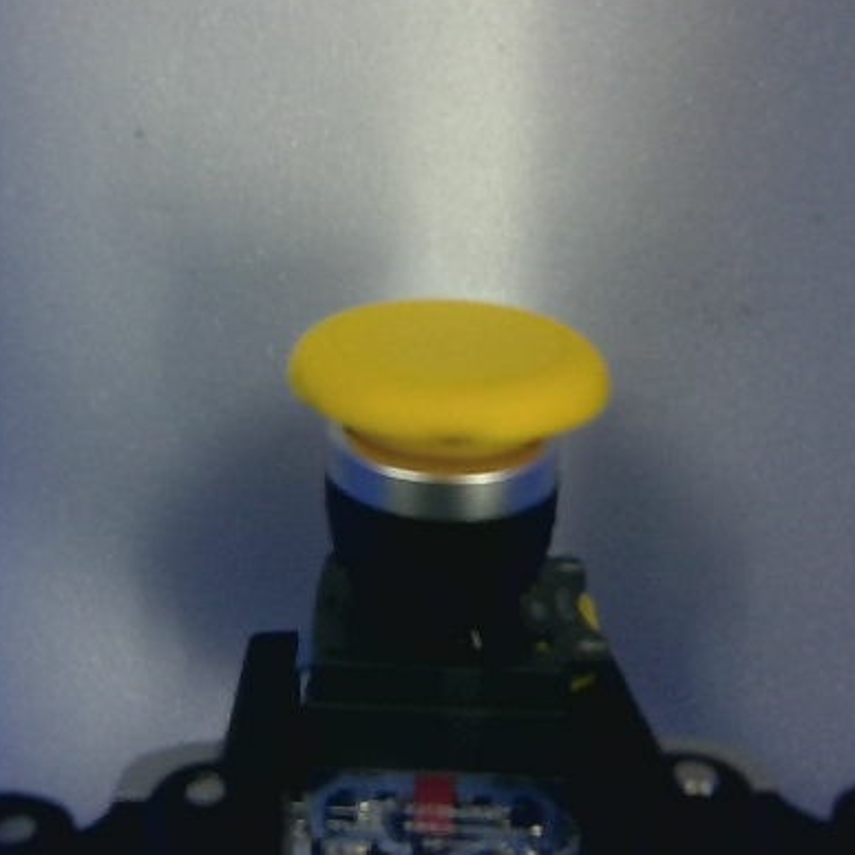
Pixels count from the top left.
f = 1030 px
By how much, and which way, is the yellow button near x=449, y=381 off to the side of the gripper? right 0.001m
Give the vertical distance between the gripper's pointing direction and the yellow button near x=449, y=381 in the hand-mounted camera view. up 0.054m
